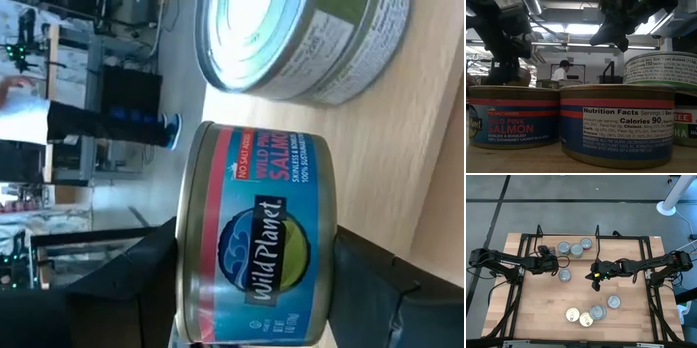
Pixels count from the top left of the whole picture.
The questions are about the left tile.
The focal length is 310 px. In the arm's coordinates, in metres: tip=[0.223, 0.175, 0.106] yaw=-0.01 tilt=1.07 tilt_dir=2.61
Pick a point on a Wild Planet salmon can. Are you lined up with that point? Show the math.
Wild Planet salmon can: at (258, 237)
Spot straight below the gripper: (371, 224)
Offset right in the picture ≈ 0.024 m, ignoring height (the point only appears left of the landing spot because of the viewpoint)
Offset up in the picture ≈ 0.000 m
Picture right, in the arm's axes = (cos(yaw), sin(yaw)) = (cos(-0.01), sin(-0.01)) = (1.000, -0.010)
Picture up, in the arm's axes = (-sin(yaw), cos(yaw)) = (0.010, 1.000)
Move = offset right × picture right + offset up × picture up = 0.024 × (1.000, -0.010) + 0.000 × (0.010, 1.000) = (0.024, 0.000) m
Target = tip + move = (0.223, 0.175) + (0.024, 0.000) = (0.247, 0.175) m
Distance to move = √(0.024² + 0.000²) = 0.024 m
Lined up (within 0.02 m)? 0.024 ≥ 0.02, so no
